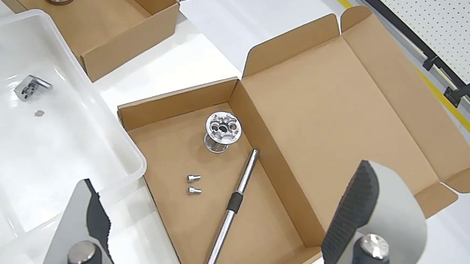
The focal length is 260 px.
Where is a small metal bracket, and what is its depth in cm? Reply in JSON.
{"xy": [31, 87], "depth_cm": 40.2}
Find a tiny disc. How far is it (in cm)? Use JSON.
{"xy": [39, 112], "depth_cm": 39.8}
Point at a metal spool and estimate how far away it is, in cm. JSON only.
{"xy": [220, 132], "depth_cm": 41.5}
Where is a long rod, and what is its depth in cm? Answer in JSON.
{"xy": [230, 219], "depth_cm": 40.4}
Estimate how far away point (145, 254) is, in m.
0.367
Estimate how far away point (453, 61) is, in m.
1.577
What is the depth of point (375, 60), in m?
0.448
